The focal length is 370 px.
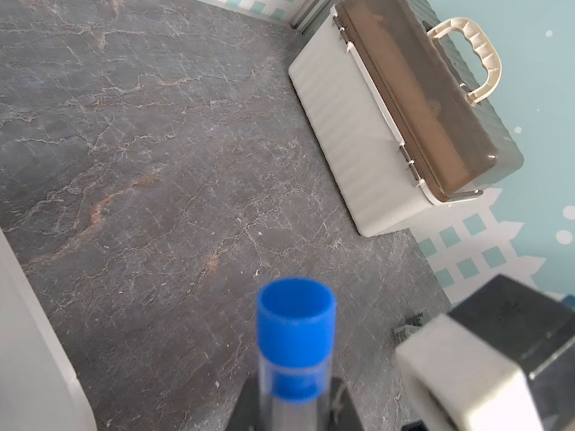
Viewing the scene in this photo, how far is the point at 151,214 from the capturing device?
1.152 ft

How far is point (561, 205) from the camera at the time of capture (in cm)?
56.0

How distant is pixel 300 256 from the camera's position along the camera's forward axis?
459 mm

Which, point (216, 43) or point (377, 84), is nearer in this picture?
point (377, 84)

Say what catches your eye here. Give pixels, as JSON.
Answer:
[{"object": "clear test tube", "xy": [294, 339]}]

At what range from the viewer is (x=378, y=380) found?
452 mm

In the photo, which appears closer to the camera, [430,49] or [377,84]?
[430,49]

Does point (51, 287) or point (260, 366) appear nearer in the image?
point (260, 366)

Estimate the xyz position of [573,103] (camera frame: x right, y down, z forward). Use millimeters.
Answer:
(415, -153, 527)

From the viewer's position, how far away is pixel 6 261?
8.10 inches

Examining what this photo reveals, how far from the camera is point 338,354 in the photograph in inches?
16.92

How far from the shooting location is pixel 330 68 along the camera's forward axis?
0.555m

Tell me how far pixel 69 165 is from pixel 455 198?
17.26 inches

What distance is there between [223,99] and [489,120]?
1.152 ft

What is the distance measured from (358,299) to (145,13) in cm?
44.1

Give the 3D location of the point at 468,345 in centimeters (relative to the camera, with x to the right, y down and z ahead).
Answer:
(5.1, 3.4, 10.7)

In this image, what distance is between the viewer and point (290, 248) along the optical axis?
1.489 ft

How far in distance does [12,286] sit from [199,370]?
0.161 m
